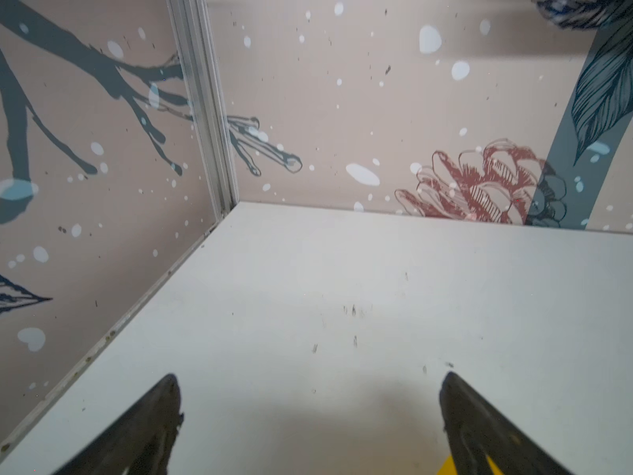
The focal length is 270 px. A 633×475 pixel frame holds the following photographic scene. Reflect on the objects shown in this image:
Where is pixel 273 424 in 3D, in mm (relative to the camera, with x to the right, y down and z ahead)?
(-34, 134, 207)

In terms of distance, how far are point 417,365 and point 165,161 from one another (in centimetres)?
41.6

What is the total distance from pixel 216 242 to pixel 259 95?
245 millimetres

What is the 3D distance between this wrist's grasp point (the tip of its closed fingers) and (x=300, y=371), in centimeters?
15.8

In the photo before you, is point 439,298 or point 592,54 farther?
point 592,54

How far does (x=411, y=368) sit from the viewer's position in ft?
0.798

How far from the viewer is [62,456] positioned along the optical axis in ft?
0.618

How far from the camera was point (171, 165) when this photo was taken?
410 mm

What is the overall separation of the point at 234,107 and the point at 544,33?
0.463 metres

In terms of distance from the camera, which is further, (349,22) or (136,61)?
(349,22)

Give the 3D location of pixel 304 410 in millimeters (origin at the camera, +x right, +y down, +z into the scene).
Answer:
(-10, 129, 215)

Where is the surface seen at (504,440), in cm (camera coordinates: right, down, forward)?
(4.5, 4.6, 6.7)

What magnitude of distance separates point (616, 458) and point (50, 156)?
1.702 feet

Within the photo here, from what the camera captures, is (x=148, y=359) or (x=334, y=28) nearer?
(x=148, y=359)

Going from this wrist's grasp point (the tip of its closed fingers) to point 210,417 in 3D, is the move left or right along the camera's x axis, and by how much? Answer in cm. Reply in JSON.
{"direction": "left", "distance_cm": 8.0}

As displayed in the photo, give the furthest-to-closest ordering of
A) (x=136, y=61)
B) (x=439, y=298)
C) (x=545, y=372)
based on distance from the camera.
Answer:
1. (x=136, y=61)
2. (x=439, y=298)
3. (x=545, y=372)

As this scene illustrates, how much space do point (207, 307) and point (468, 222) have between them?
0.408 metres

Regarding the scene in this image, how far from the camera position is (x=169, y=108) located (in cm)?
39.3

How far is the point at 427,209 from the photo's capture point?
0.494 m

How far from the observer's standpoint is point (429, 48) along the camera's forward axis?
383 millimetres

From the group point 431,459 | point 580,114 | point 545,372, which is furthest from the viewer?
point 580,114

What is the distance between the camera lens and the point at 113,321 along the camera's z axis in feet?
1.106

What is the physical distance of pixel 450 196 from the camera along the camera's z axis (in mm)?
476

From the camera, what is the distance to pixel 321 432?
0.665 ft

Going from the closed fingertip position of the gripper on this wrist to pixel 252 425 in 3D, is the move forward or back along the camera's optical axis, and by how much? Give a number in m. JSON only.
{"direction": "forward", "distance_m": 0.111}

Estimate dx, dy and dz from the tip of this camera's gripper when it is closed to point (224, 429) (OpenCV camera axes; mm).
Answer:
(-66, 88, 108)

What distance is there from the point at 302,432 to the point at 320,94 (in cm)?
42.6
